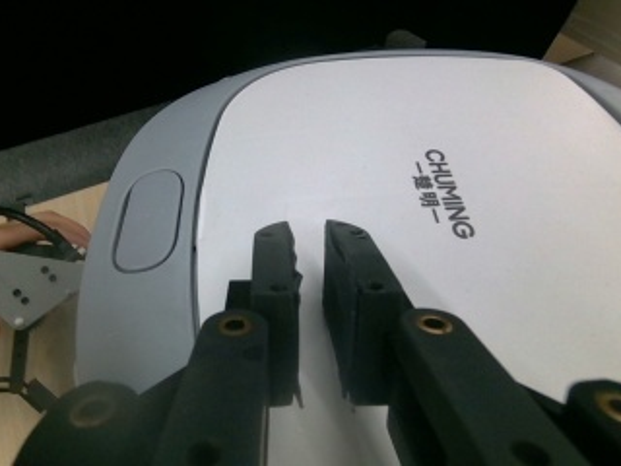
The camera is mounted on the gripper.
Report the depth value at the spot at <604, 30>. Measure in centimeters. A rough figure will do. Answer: 147 centimeters.
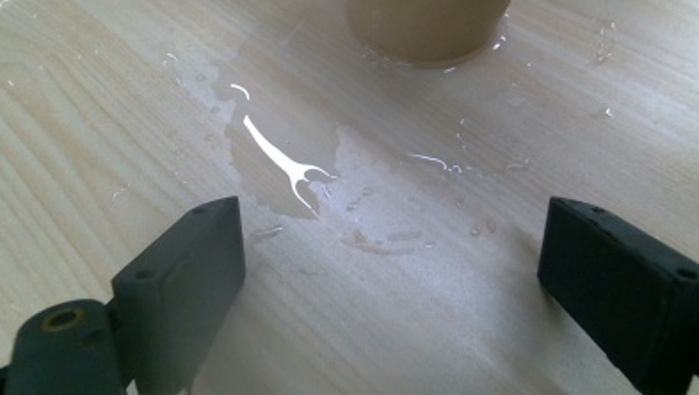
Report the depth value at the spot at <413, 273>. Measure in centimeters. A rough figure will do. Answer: 10 centimeters.
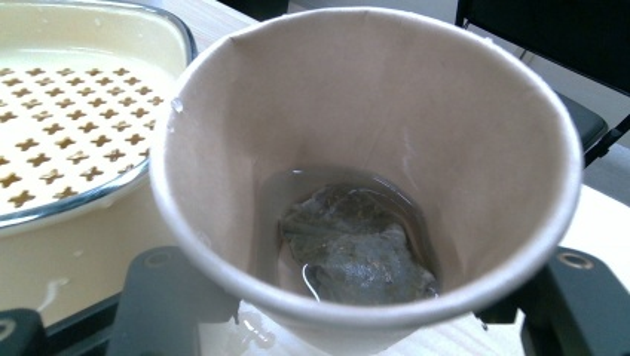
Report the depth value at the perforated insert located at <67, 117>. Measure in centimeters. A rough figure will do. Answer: 14 centimeters.
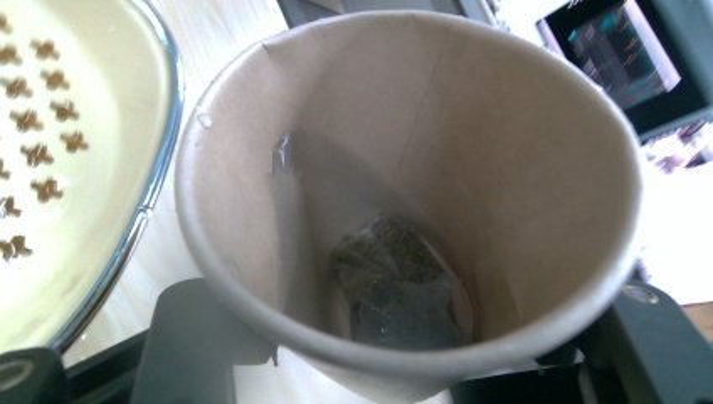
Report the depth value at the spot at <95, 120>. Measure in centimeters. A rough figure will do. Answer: 12 centimeters.
